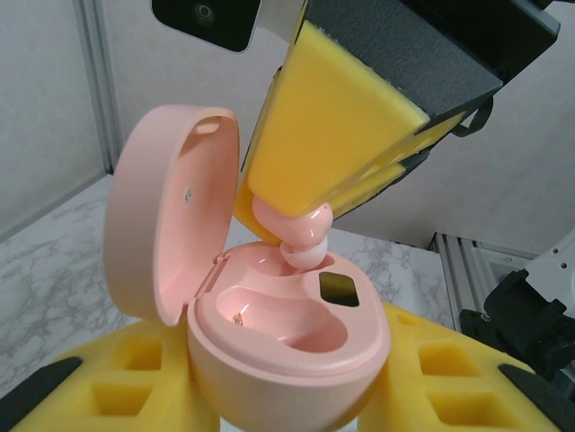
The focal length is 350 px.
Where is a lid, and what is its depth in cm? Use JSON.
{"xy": [172, 166], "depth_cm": 5.2}
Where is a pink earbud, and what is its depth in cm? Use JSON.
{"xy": [302, 234], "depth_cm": 8.3}
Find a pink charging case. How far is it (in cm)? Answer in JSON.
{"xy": [286, 357], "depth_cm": 5.3}
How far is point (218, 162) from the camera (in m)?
0.093
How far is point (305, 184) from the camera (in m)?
0.078
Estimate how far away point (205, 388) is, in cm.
6.0
